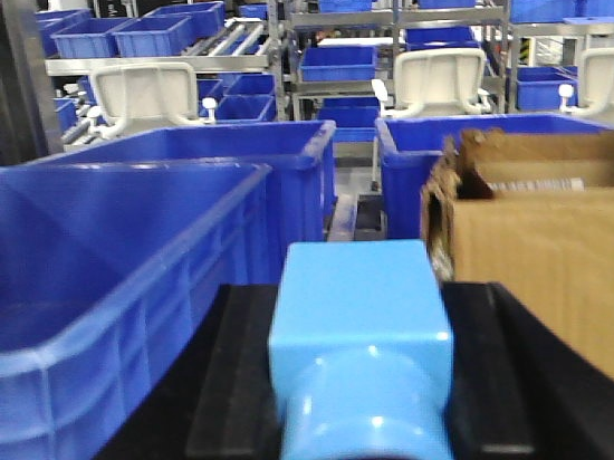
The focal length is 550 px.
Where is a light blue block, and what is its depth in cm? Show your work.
Location: (360, 305)
Endpoints: (269, 350), (452, 350)
Size in pixels = 452 - 269 = 183 px
Physical size ≈ 2.8 cm
Depth = focal length * physical size / size in pixels = 550 * 2.8 / 183 = 8.4 cm
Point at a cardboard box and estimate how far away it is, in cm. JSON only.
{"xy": [581, 281], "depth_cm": 29.8}
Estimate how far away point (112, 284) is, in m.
0.629
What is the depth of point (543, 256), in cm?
29.7
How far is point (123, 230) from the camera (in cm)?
60.7
